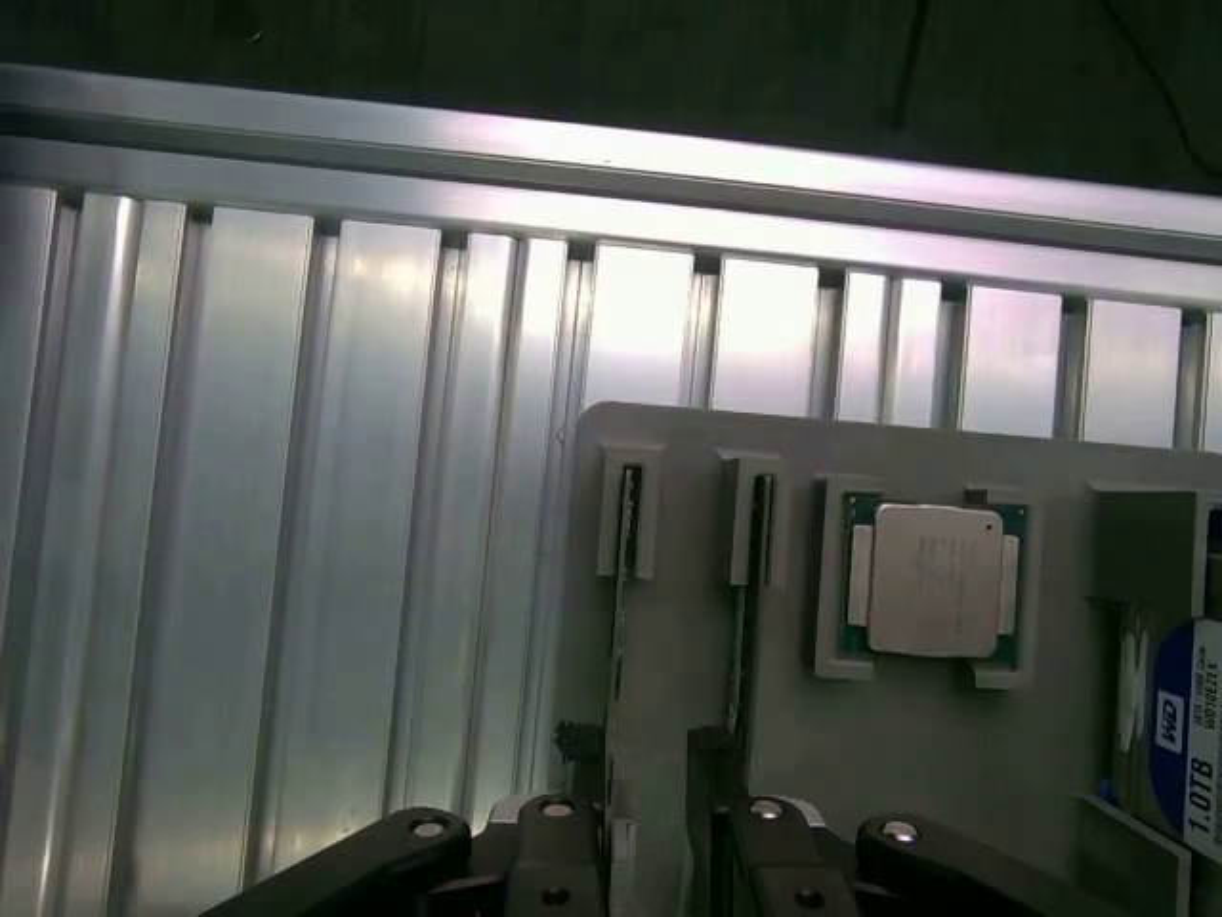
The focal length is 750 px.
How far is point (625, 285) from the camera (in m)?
0.236
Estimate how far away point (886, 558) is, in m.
0.214
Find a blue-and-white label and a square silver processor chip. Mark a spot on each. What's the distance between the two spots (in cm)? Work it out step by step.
Blue-and-white label: at (1186, 744), depth: about 19.6 cm
Square silver processor chip: at (936, 577), depth: about 21.4 cm
Offset in the image plane: about 7.2 cm
Depth offset = 21.4 - 19.6 = 1.8 cm
Straight-line distance = sqrt(offset in the image plane^2 + depth offset^2) = sqrt(7.2^2 + 1.8^2) = 7.4 cm
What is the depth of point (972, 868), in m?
0.091
